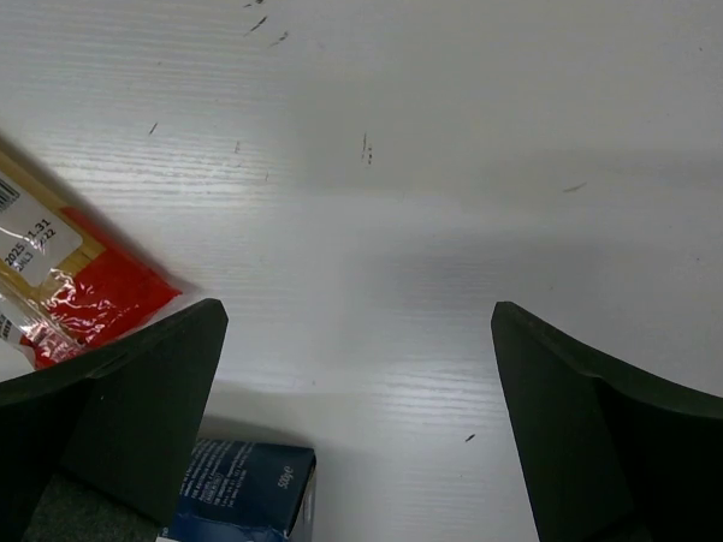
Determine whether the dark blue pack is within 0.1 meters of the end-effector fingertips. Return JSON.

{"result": false}

